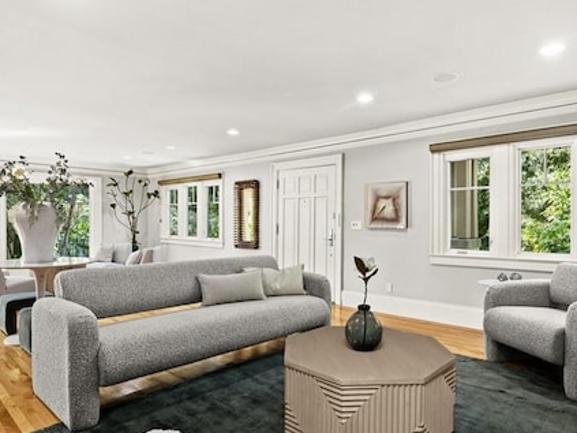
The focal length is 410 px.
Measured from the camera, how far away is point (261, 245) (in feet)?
22.3

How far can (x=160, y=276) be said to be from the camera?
3252 millimetres

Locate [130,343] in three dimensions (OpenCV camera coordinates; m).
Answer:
(-0.89, 0.73, 2.37)

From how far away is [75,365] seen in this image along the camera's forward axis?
2.15 meters

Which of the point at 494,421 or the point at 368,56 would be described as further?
the point at 368,56

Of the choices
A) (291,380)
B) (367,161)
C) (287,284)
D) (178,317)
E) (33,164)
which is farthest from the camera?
(33,164)

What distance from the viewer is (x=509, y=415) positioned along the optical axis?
221 cm

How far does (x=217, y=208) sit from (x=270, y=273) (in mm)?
4130

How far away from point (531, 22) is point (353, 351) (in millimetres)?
2203

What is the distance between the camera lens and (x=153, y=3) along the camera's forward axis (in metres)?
2.41

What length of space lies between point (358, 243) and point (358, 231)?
16 cm

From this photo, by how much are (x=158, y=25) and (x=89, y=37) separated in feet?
1.75

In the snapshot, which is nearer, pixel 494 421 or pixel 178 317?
pixel 494 421

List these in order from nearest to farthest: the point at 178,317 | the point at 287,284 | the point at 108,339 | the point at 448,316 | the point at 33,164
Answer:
the point at 108,339
the point at 178,317
the point at 287,284
the point at 448,316
the point at 33,164

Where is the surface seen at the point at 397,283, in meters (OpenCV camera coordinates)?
(1.34, 0.82, 4.92)

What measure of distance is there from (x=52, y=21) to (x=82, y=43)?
0.30 m

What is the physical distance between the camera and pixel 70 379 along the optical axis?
84.1 inches

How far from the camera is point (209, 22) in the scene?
2619 mm

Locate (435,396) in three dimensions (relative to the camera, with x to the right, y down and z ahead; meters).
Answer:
(0.67, 0.82, 1.79)

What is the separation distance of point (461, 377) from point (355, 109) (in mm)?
2797

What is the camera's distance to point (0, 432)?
7.07 ft

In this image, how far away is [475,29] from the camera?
8.45 feet

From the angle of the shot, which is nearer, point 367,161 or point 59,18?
point 59,18
